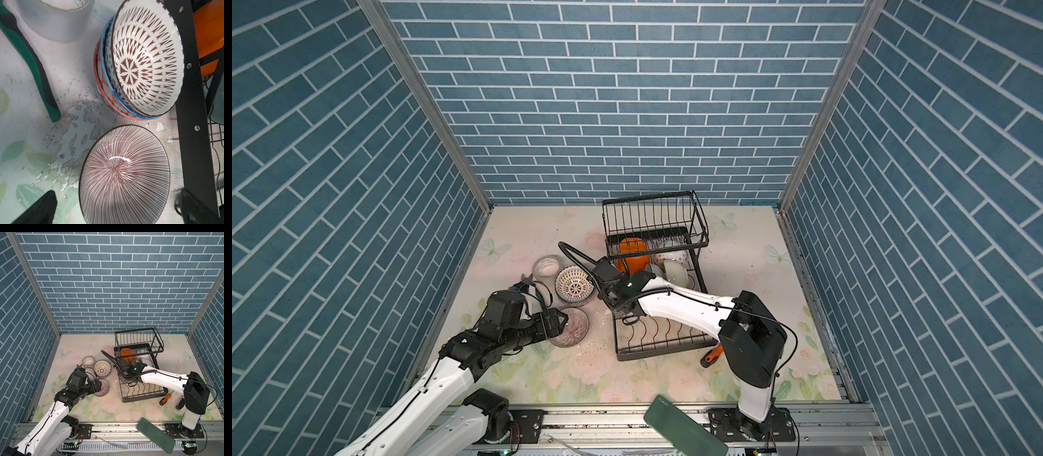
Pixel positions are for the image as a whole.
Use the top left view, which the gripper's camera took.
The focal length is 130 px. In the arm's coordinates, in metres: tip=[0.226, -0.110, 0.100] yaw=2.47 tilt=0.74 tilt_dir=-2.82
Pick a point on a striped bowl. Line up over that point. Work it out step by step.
Striped bowl: at (124, 174)
Where the gripper would land: (89, 173)
Offset right in the picture: about 0.054 m
Offset up in the picture: about -0.009 m
Picture right, in the arm's axes = (cos(yaw), sin(yaw)) = (cos(2.47), sin(2.47)) = (-0.783, 0.622)
Picture up, in the arm's axes = (-sin(yaw), cos(yaw)) = (-0.622, -0.783)
Move = offset right * picture right + offset up * picture up = 0.054 * (-0.783, 0.622) + (-0.009) * (-0.622, -0.783) = (-0.037, 0.041) m
New position = tip + move = (0.226, -0.110) + (-0.037, 0.041) = (0.189, -0.069) m
Distance to move = sqrt((-0.037)^2 + 0.041^2) = 0.055 m
Lined up already (within 0.02 m)? 0.055 >= 0.02, so no
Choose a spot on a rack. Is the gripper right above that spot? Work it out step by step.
Rack: at (191, 116)
Where the gripper would land: (89, 173)
Offset right in the picture: about 0.155 m
Offset up in the picture: about 0.073 m
Picture right, in the arm's axes = (cos(yaw), sin(yaw)) = (cos(2.47), sin(2.47)) = (-0.783, 0.622)
Picture up, in the arm's axes = (-sin(yaw), cos(yaw)) = (-0.622, -0.783)
Move = offset right * picture right + offset up * picture up = 0.155 * (-0.783, 0.622) + 0.073 * (-0.622, -0.783) = (-0.167, 0.039) m
New position = tip + move = (0.226, -0.110) + (-0.167, 0.039) = (0.059, -0.071) m
Distance to move = sqrt((-0.167)^2 + 0.039^2) = 0.171 m
Lined up (within 0.02 m)? 0.171 >= 0.02, so no
